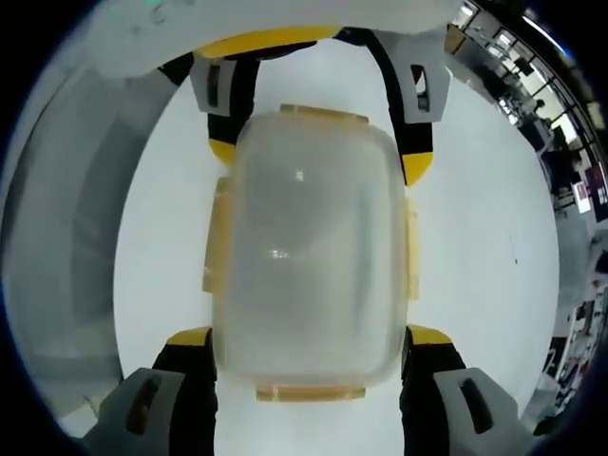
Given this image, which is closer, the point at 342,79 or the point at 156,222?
the point at 156,222

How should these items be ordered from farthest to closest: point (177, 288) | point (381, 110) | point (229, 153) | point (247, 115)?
point (381, 110) > point (177, 288) > point (229, 153) > point (247, 115)

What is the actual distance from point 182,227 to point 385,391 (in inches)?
10.40

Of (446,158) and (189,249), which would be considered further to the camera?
(446,158)

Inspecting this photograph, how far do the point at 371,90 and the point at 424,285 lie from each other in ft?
0.881

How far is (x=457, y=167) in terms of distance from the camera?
222mm

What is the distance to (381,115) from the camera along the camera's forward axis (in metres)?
0.217

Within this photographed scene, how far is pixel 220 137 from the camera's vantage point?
113 millimetres

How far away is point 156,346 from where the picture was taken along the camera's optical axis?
0.134 m

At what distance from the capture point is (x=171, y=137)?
0.585ft

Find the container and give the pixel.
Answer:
(309, 252)

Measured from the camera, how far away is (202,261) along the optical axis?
15.9 cm

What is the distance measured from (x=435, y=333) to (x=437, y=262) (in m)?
0.133

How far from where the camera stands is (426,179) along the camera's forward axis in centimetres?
20.6

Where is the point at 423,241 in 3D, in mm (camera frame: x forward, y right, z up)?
(189, 123, -9)

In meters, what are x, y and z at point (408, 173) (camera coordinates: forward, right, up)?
(0.110, 0.063, 0.038)

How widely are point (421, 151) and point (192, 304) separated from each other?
0.208 meters

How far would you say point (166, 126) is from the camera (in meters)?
0.181
